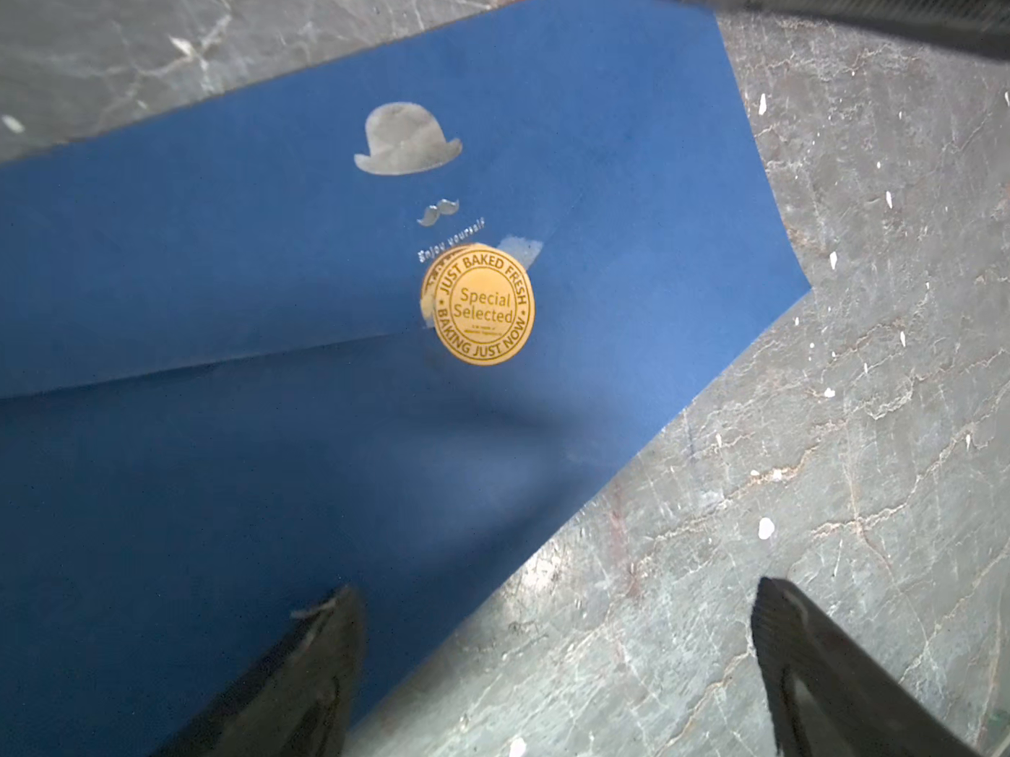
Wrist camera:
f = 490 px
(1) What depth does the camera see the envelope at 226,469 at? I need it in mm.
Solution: 87 millimetres
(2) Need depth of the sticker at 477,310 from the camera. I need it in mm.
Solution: 112 millimetres
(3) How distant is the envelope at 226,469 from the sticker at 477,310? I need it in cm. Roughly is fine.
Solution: 6 centimetres
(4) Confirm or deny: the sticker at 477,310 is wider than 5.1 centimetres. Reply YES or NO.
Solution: NO
